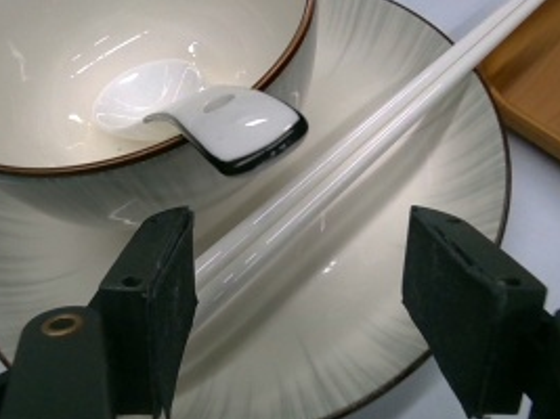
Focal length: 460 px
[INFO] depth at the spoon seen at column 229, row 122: 0.081 meters
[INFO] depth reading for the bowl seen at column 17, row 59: 0.145 meters
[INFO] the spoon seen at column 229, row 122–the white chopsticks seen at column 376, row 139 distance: 0.095 meters
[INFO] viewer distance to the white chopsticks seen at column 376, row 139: 0.165 meters
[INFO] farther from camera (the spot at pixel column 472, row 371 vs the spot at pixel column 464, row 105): the spot at pixel column 464, row 105
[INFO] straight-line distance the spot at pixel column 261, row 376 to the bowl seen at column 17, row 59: 0.127 meters
